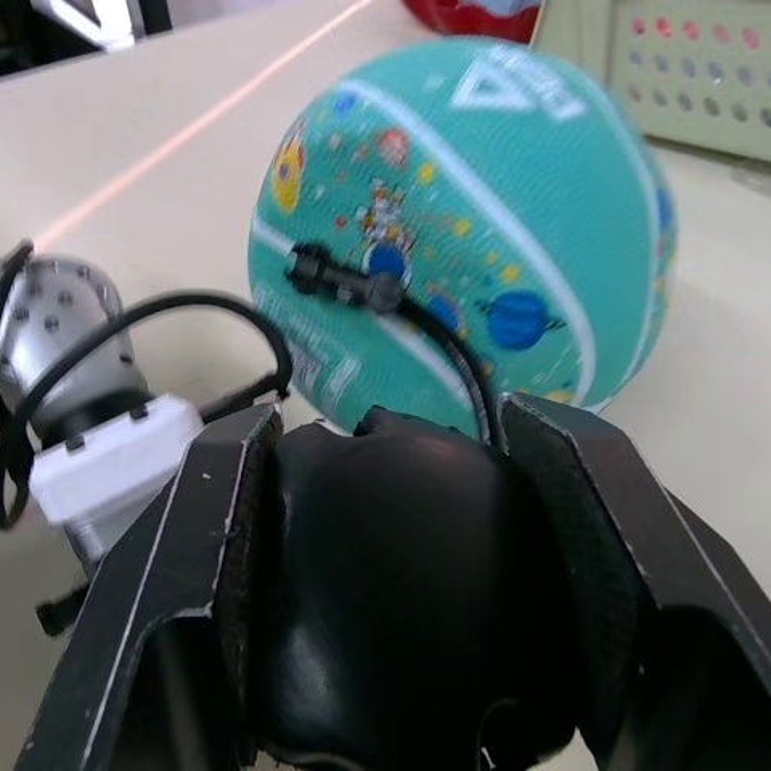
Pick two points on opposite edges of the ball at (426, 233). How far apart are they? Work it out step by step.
Real size ≈ 15.9 cm
Opposite edges: (253, 225), (674, 246)
Apparent size = √((674 - 253)² + (246 - 225)²) = 422 px
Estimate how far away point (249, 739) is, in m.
0.065
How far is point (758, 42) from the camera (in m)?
0.413
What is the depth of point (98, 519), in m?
0.180
